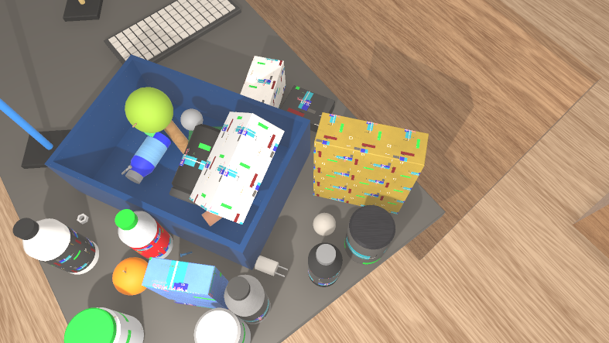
[request] Camera distance of the keyboard near (174, 25)?
Options: 33 cm | 68 cm | 98 cm | 47 cm
[reply] 98 cm
[request] Is the can near (369, 234) out past 30 cm from the camera?
Options: Yes | No
[reply] Yes
[request] Of the two, the spot at (53, 324) and the ball near (191, 118), which is closest to the camera?
Options: the ball near (191, 118) | the spot at (53, 324)
[reply] the ball near (191, 118)
